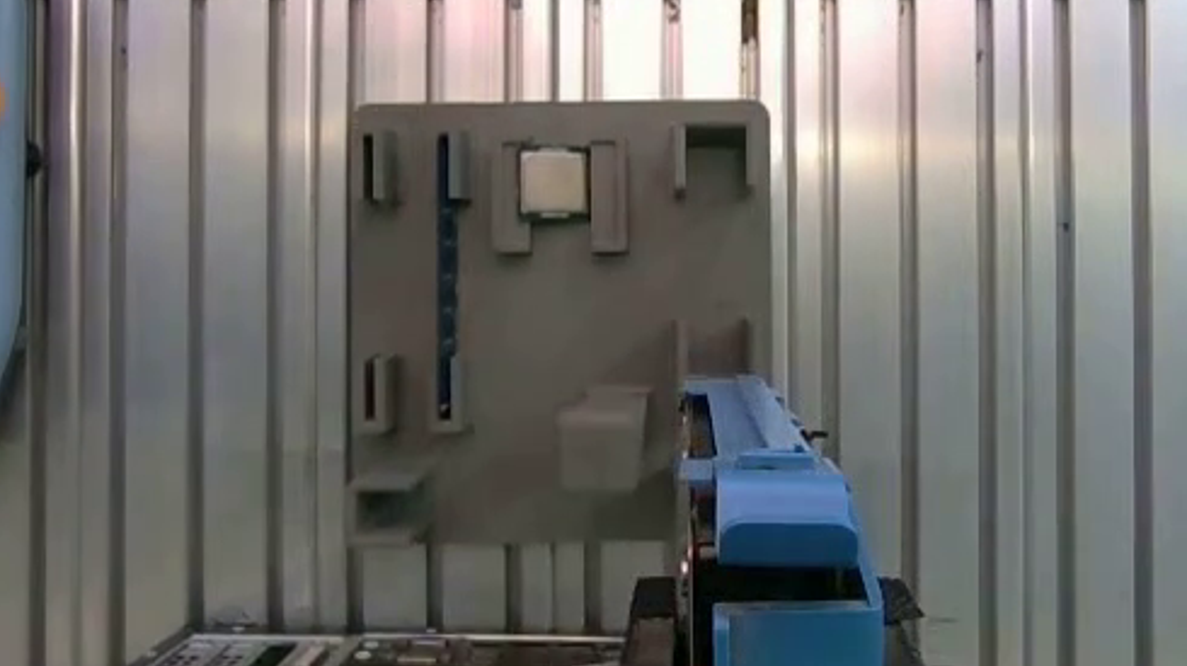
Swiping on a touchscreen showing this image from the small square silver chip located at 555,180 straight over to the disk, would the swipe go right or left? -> Right
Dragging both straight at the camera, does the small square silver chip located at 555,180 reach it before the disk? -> No
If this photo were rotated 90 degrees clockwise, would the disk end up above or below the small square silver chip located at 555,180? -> Below
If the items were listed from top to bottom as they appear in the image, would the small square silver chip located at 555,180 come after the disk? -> No
